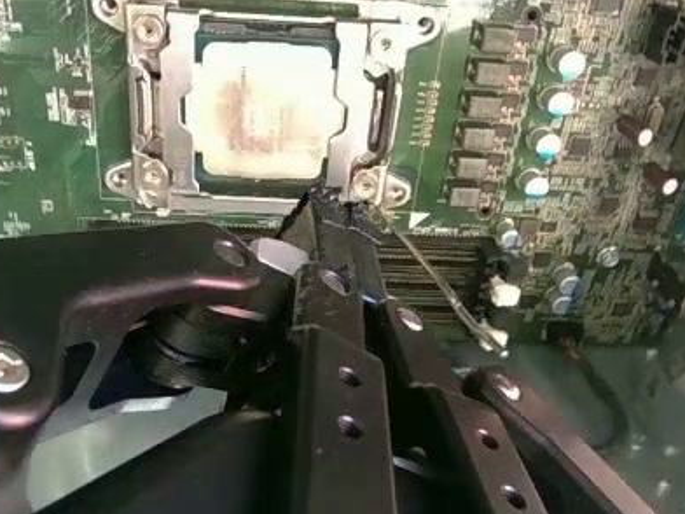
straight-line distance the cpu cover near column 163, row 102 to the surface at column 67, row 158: 1.6 inches
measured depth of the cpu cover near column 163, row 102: 8.2 inches
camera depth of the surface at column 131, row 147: 8.6 inches
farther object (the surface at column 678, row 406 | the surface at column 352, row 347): the surface at column 678, row 406
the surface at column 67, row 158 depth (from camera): 8.7 inches
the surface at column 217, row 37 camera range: 7.9 inches
